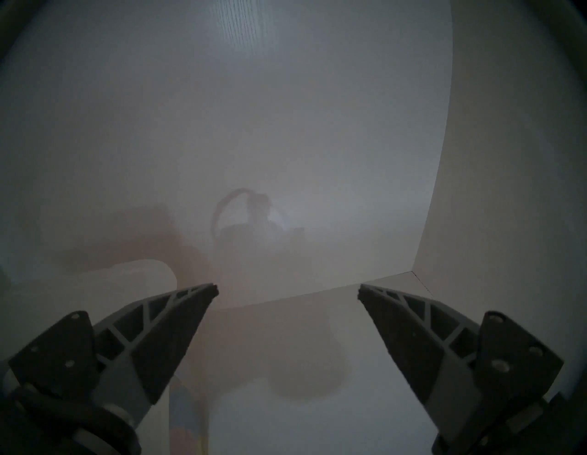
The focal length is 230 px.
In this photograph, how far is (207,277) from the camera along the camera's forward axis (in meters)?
0.426

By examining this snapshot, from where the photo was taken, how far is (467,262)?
1.146 ft

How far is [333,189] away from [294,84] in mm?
170

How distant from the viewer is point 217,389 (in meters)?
0.333

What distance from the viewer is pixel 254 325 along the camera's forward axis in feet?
1.452

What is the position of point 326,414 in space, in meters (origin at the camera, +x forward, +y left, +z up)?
(0.288, -0.052, -0.276)

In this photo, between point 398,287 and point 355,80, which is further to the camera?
point 398,287

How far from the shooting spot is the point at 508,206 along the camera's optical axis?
257mm

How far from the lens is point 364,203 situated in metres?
0.400

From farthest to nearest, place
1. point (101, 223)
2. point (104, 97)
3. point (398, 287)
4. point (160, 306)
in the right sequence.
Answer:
point (398, 287), point (101, 223), point (104, 97), point (160, 306)

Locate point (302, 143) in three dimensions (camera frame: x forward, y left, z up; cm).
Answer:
(32.5, -1.8, 12.0)

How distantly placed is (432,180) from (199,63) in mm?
426

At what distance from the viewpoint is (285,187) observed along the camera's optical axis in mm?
358

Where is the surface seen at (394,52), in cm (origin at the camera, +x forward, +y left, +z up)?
(27.4, -14.6, 24.2)

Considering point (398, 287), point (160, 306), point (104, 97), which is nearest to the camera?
point (160, 306)

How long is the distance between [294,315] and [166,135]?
39.5 cm

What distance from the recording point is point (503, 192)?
10.30 inches

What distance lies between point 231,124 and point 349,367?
421mm

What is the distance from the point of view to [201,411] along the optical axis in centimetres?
30.1

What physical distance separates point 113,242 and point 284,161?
326mm

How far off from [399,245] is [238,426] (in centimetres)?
44.5

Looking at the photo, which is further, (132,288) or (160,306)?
(132,288)

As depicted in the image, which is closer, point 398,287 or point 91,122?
point 91,122
